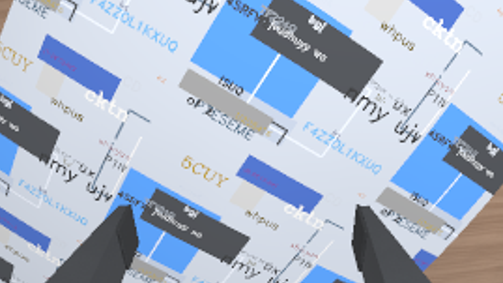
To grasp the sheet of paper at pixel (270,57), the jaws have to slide right.
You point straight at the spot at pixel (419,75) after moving 6 cm right and 5 cm up.
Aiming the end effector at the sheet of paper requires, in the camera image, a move up.
